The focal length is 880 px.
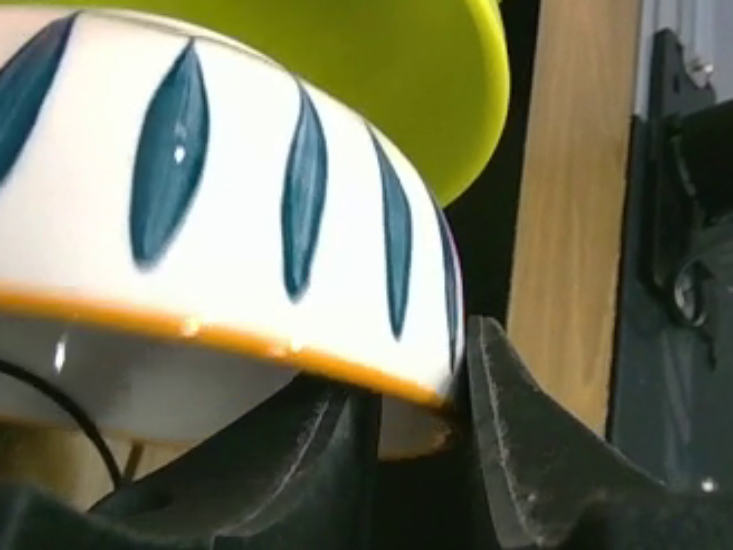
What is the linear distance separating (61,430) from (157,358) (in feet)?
0.099

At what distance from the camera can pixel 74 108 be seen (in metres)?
0.097

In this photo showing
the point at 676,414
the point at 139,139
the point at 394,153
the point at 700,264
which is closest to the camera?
the point at 139,139

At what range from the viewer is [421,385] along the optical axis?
0.113 metres

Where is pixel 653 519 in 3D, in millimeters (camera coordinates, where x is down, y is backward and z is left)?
(9, -33, -11)

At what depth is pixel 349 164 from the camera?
0.114 meters

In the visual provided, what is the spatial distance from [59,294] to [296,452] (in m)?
0.028

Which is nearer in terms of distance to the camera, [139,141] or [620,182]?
[139,141]

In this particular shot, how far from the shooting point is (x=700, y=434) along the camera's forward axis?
433 mm

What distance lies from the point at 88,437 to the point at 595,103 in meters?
0.333

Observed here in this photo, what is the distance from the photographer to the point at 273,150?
10.5 cm

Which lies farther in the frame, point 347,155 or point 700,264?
point 700,264

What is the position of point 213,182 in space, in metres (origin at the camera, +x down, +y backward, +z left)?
(-0.010, -0.099, 0.017)

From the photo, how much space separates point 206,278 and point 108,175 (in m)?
0.015

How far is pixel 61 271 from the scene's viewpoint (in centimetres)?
8.8

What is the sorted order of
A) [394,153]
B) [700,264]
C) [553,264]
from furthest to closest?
[700,264], [553,264], [394,153]

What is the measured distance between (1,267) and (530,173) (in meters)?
0.317

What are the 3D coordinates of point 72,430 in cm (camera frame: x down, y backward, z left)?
(3.3, -19.4, 6.2)

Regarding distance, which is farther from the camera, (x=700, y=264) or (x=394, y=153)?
(x=700, y=264)

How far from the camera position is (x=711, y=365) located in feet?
1.526

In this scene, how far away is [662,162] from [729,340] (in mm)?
113

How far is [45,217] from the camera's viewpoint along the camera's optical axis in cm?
9.0

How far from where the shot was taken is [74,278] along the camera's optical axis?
88mm
